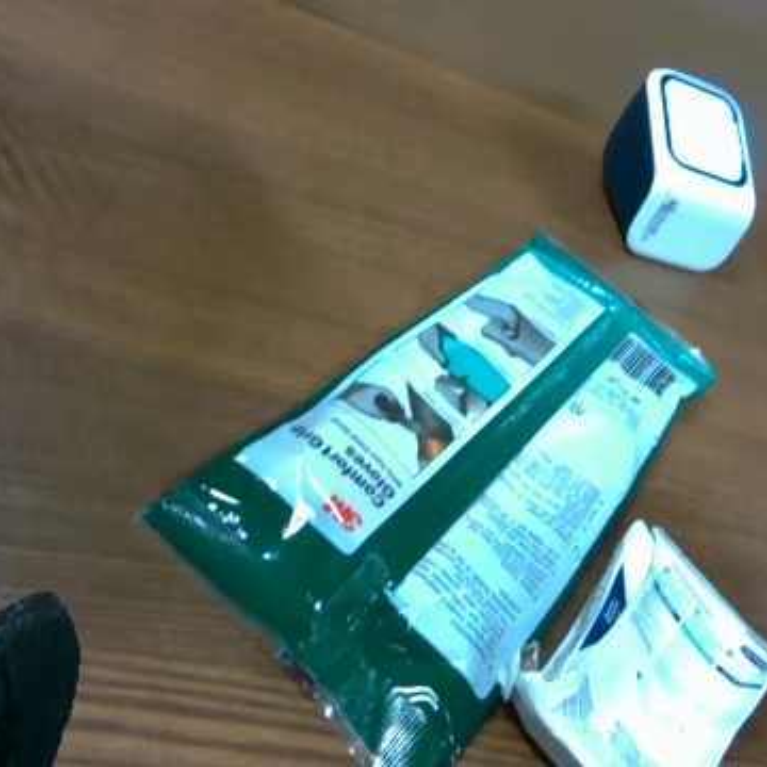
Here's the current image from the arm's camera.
- Estimate depth: the packet @ x=393, y=523.
- 10.6 in
- Can you see if the packet @ x=393, y=523 is left of the fingertips? Answer yes or no.
- yes
